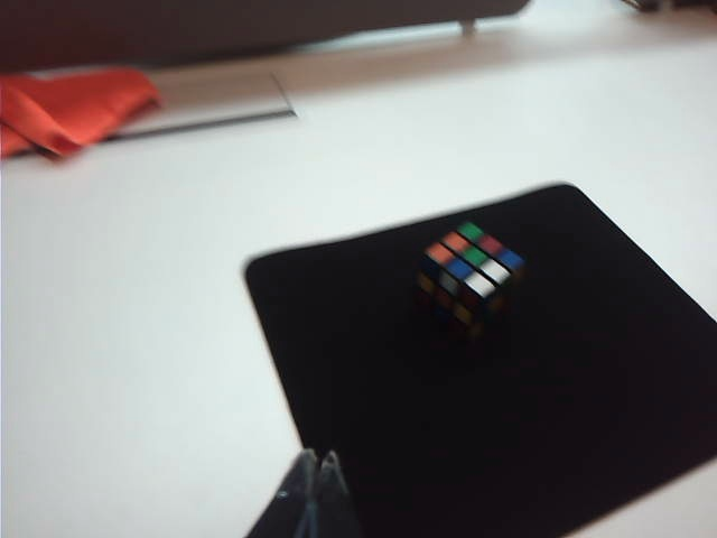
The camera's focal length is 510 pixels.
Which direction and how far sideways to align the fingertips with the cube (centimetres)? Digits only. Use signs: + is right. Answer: 7.9
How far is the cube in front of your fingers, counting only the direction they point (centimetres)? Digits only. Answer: 26.0
